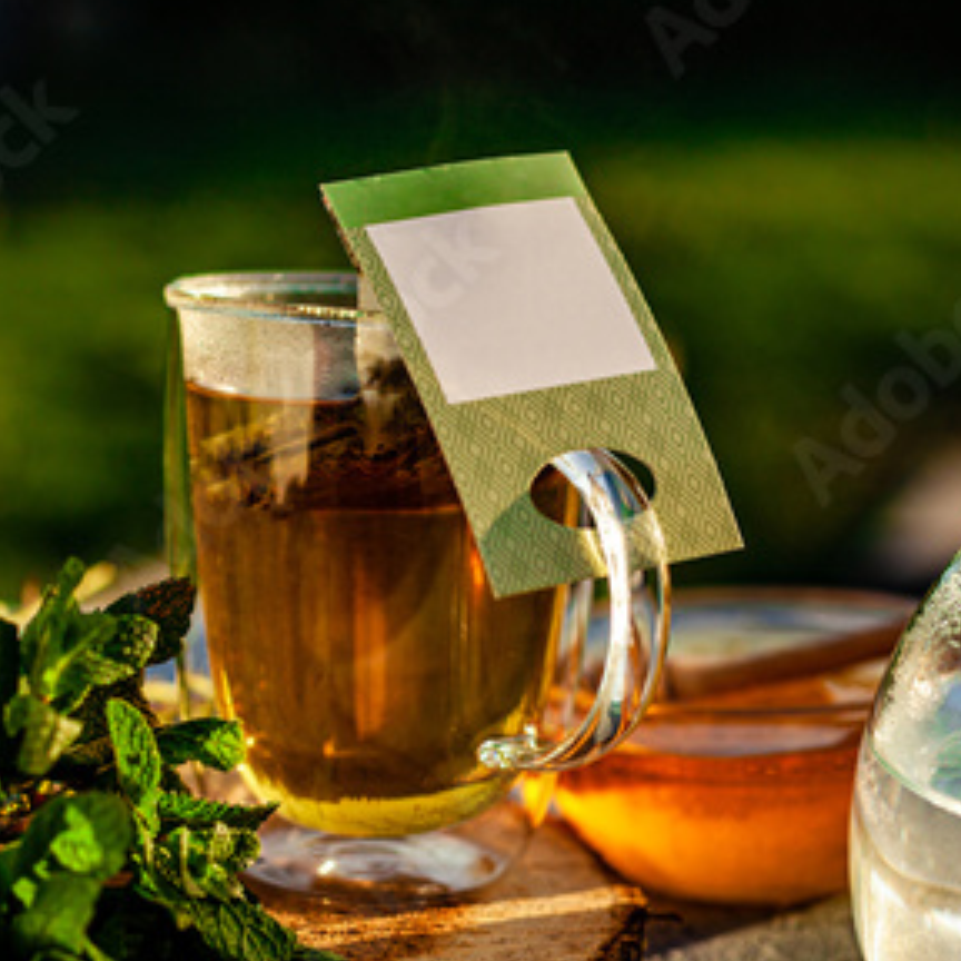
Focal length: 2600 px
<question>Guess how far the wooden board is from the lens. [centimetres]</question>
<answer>51.7cm</answer>
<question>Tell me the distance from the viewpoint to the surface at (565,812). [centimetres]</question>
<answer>56.0cm</answer>
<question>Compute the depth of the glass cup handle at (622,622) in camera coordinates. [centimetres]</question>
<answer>48.8cm</answer>
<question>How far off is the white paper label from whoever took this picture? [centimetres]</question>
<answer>50.2cm</answer>
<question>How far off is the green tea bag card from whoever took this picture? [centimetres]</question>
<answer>49.6cm</answer>
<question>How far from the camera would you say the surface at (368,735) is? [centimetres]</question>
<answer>52.1cm</answer>
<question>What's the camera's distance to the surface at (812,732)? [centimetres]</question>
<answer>54.5cm</answer>
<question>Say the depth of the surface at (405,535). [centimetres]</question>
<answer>51.1cm</answer>
